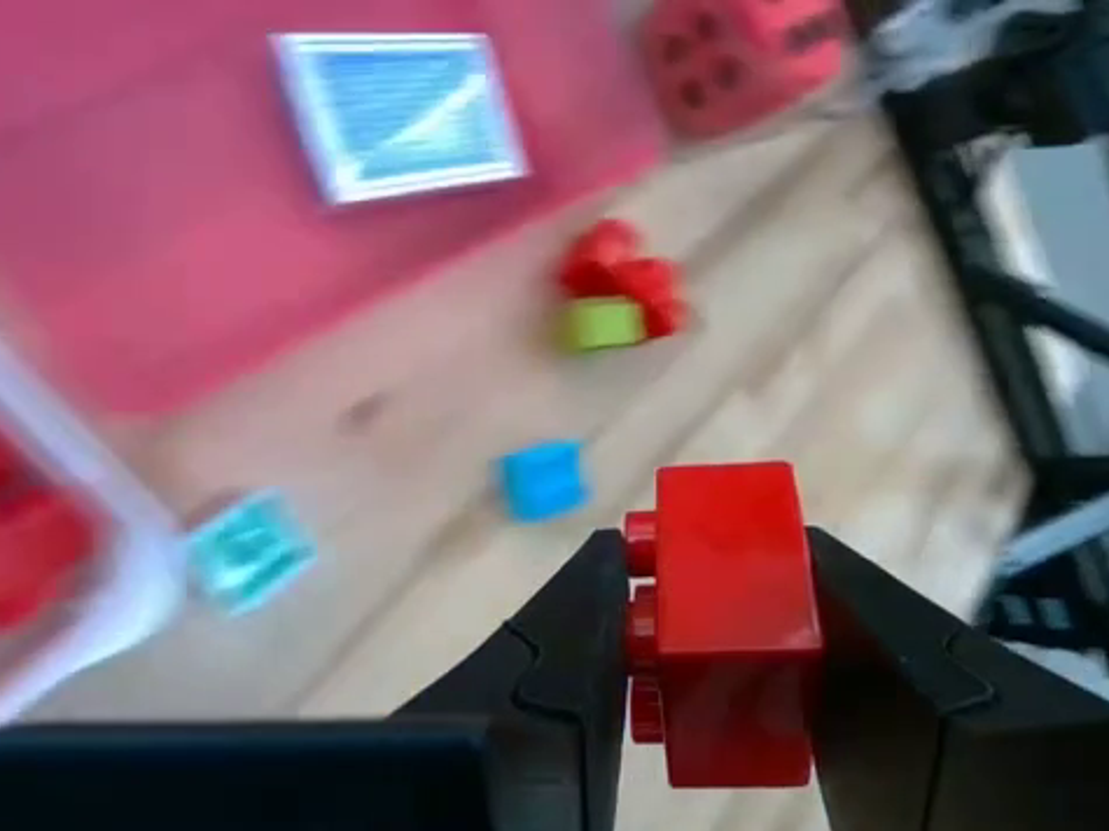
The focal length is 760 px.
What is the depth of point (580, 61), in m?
0.36
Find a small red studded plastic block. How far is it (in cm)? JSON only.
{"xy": [724, 626], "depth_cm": 8.7}
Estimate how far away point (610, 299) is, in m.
0.37
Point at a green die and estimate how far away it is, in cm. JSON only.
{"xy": [601, 323], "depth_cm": 36.2}
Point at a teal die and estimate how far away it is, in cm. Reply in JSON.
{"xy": [253, 549], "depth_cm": 26.7}
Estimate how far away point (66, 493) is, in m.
0.24
